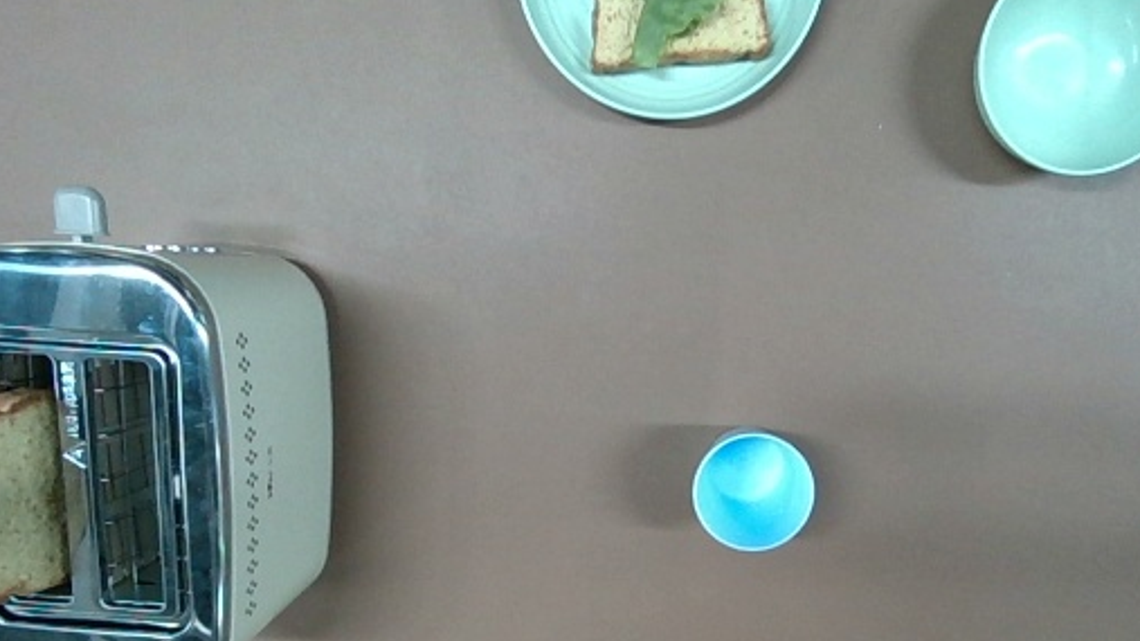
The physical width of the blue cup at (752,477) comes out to 0.081 m.
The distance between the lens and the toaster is 0.455 m.
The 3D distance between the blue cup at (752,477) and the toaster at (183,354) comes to 0.372 m.
